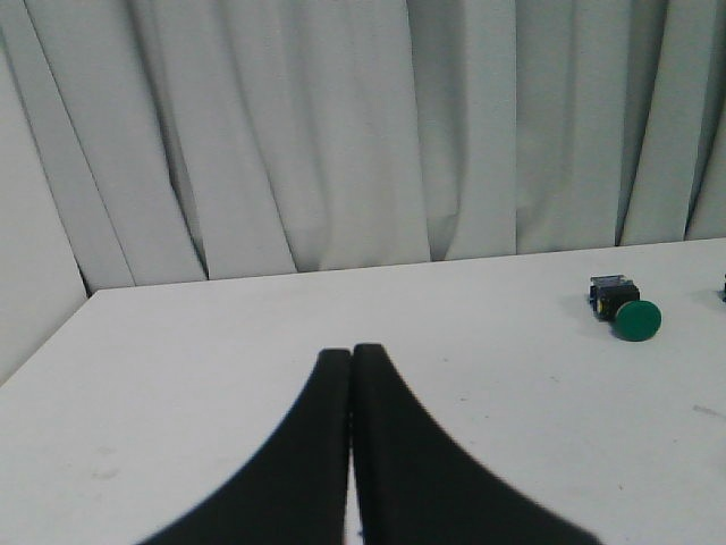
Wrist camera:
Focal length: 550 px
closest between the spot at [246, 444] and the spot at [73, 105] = the spot at [246, 444]
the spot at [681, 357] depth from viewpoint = 479 millimeters
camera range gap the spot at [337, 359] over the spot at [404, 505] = 47 millimeters
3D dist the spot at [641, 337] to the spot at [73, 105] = 610 millimeters
